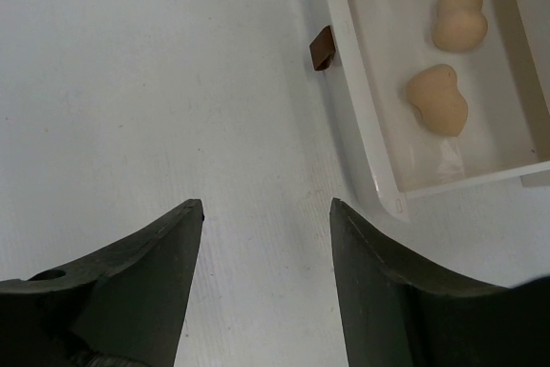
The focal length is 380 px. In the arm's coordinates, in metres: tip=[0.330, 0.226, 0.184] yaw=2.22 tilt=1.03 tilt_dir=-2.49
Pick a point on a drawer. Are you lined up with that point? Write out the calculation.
Drawer: at (379, 9)
Spot straight below the gripper: (272, 215)
Gap right in the image ≈ 0.092 m
Gap up in the image ≈ 0.179 m
Image right, in the arm's axes = (cos(yaw), sin(yaw)) = (cos(2.22), sin(2.22)) = (-0.605, 0.797)
Image up, in the arm's axes = (-sin(yaw), cos(yaw)) = (-0.797, -0.605)
Move = gap right × image right + gap up × image up = 0.092 × (-0.605, 0.797) + 0.179 × (-0.797, -0.605) = (-0.198, -0.035) m
New position = tip + move = (0.330, 0.226) + (-0.198, -0.035) = (0.132, 0.191) m
Distance to move = √((-0.198)² + (-0.035)²) = 0.201 m
Lined up (within 0.02 m)? 0.201 ≥ 0.02, so no
